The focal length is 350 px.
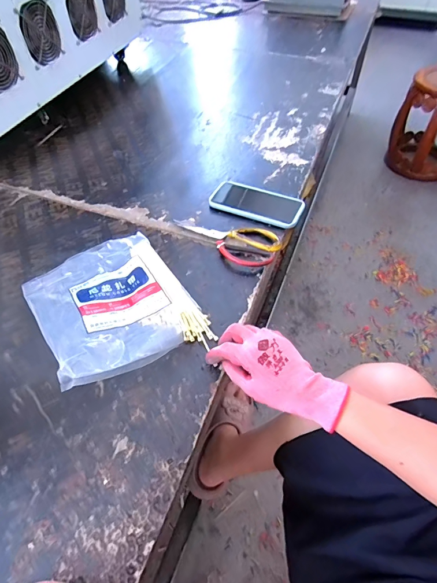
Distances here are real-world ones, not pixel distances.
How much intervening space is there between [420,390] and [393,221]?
1.142 metres

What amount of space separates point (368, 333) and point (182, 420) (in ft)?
2.846

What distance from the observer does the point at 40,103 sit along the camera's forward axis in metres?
0.807

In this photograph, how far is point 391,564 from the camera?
1.181 ft

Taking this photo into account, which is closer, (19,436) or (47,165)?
(19,436)

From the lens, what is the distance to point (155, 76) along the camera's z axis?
107.3 cm

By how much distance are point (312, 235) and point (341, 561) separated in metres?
1.130

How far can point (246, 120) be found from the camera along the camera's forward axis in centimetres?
87.1

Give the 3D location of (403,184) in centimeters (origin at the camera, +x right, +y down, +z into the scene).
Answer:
(80.8, -46.9, 151.3)

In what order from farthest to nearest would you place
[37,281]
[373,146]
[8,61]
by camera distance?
[373,146]
[8,61]
[37,281]

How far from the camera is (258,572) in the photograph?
75.4cm

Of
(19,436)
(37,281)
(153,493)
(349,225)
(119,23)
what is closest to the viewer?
(153,493)

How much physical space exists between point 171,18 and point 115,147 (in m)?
0.962

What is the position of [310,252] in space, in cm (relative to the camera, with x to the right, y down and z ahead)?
(35.2, -14.9, 132.0)

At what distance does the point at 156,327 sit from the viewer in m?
0.466

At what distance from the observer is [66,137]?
84.0 cm

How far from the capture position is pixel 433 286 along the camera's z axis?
3.864 feet

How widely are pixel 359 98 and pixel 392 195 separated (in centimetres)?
72.0

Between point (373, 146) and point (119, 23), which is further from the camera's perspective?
point (373, 146)

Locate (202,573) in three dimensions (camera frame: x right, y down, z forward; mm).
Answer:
(-36, 615, 755)

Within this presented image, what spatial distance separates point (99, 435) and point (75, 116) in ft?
2.749

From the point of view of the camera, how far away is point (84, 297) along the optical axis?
483 millimetres

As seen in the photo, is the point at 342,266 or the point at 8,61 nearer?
the point at 8,61
